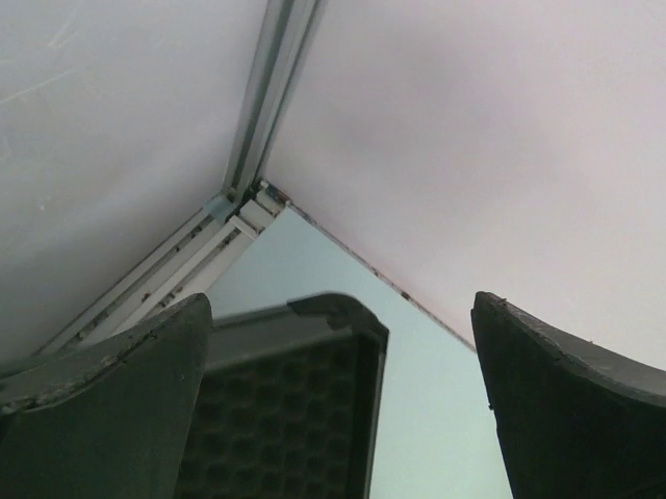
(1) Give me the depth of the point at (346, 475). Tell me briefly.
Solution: About 30.7 centimetres.
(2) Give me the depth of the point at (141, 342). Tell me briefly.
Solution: About 10.3 centimetres.
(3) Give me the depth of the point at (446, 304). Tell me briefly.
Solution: About 49.2 centimetres.
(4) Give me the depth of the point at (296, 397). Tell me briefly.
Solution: About 26.8 centimetres.
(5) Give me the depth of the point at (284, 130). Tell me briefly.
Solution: About 45.2 centimetres.
